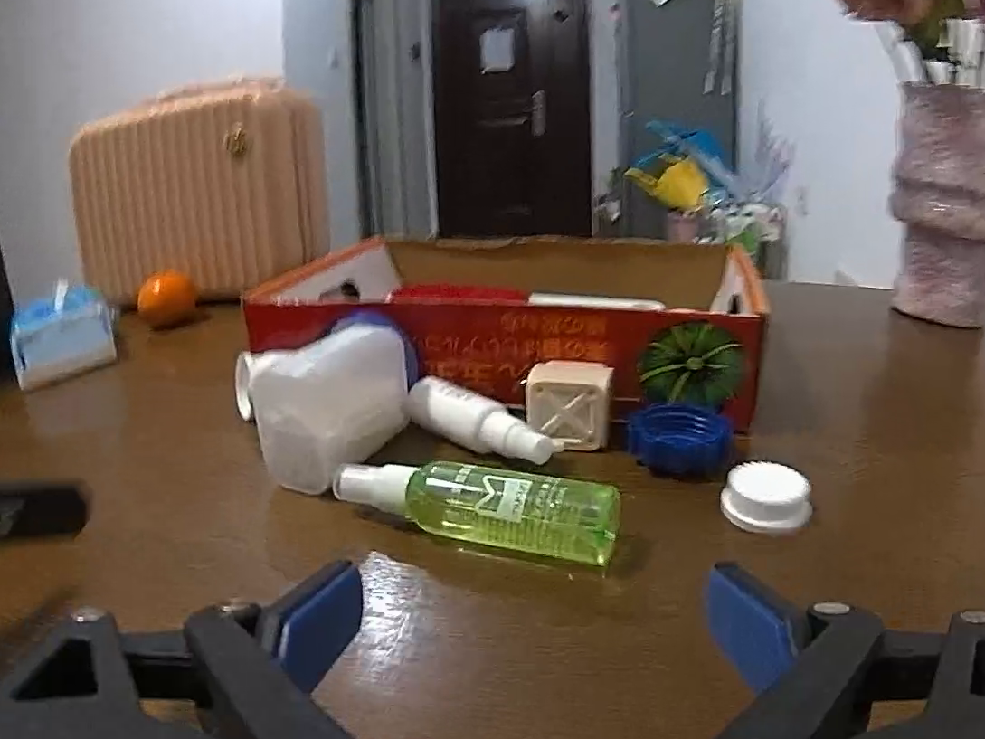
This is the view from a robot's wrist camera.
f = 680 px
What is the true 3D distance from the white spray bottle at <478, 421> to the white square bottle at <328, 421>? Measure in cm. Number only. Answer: 7.7
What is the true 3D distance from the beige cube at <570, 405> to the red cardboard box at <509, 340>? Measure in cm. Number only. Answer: 5.7
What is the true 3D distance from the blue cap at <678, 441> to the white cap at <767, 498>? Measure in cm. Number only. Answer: 5.9
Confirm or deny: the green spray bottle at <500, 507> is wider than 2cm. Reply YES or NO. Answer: YES
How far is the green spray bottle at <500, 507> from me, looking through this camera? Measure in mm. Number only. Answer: 267
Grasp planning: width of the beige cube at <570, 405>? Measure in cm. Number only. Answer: 4.4
